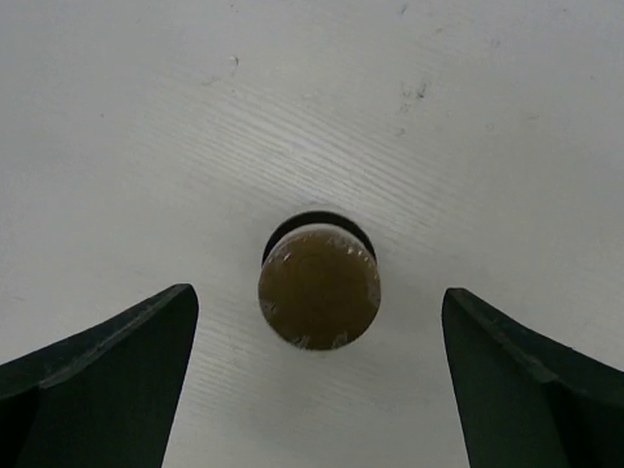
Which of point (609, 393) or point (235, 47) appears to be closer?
point (609, 393)

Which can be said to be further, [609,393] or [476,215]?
[476,215]

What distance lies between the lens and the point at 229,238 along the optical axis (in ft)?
0.86

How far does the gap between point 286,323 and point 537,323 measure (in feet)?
0.64

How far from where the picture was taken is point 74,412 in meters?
0.08

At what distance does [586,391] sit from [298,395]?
0.680 ft

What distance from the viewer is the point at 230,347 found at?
0.863ft

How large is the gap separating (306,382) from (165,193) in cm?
12.1

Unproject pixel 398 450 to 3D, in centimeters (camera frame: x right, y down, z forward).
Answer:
(4.6, 11.4, 26.4)

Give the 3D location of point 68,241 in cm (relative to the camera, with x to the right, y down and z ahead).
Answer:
(-12.3, 0.4, 26.2)

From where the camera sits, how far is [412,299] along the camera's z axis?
261mm

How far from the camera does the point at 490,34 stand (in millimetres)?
257

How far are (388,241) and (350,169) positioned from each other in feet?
0.14

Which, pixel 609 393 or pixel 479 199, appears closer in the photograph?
pixel 609 393

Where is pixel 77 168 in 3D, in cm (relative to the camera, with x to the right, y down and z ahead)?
(-11.8, -3.3, 26.1)

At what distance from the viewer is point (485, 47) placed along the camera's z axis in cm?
25.7

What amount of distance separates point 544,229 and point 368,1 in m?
0.15

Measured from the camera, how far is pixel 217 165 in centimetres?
26.0

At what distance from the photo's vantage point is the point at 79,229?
0.26m

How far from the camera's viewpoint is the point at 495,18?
0.842ft
